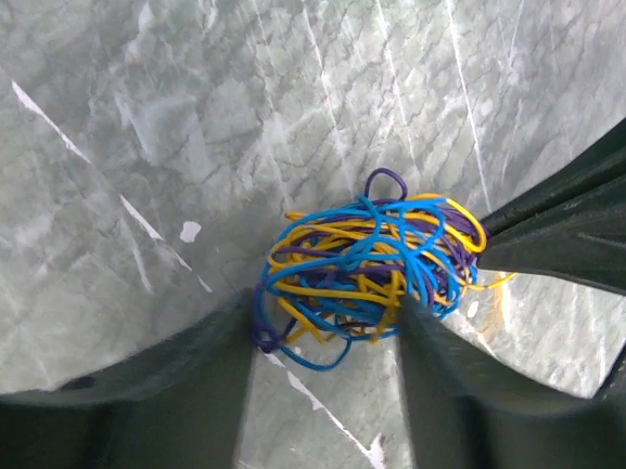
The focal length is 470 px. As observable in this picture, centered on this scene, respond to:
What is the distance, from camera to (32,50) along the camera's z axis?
0.434ft

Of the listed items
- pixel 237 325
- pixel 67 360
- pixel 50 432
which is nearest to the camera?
pixel 50 432

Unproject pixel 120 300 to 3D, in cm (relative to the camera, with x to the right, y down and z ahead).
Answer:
(-5.8, 2.0, 14.7)

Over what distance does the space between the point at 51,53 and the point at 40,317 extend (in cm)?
7.4

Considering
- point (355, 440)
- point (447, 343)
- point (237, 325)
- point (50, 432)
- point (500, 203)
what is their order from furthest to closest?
point (500, 203)
point (355, 440)
point (237, 325)
point (447, 343)
point (50, 432)

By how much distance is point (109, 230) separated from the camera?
0.14 metres

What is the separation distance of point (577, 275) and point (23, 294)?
18.3 cm

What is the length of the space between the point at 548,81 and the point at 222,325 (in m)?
0.22

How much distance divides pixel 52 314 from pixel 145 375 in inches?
2.83

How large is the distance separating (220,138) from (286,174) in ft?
0.09

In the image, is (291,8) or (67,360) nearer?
(67,360)

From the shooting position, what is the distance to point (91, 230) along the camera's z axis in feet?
0.47

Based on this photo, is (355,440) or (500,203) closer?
(355,440)

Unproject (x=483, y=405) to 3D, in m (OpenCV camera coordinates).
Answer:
(0.023, 0.023, 0.060)

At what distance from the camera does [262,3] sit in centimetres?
16.3

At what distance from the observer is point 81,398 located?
0.216 ft

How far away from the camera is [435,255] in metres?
0.15

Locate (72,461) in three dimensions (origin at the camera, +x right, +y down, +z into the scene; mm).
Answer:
(-27, 26, 54)

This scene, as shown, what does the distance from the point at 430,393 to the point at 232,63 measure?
124 millimetres

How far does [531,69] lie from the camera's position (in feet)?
0.77

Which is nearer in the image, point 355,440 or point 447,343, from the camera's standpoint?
point 447,343

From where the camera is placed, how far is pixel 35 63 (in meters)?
0.13

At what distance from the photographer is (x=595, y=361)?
28.7 cm
